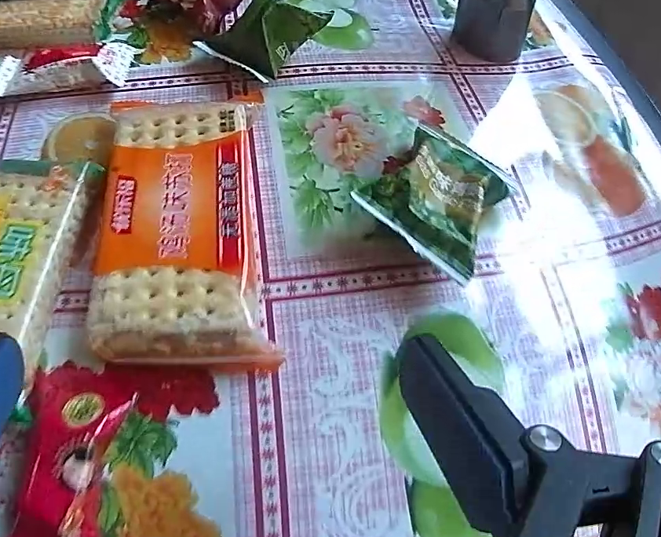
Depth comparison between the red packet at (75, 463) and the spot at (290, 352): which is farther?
The spot at (290, 352).

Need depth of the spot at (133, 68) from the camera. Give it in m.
0.226 m.

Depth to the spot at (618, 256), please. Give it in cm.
20.1 cm.

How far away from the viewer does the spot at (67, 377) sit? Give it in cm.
14.6 cm.

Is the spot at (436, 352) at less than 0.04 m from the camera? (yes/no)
No.

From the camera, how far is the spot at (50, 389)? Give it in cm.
14.0 cm.

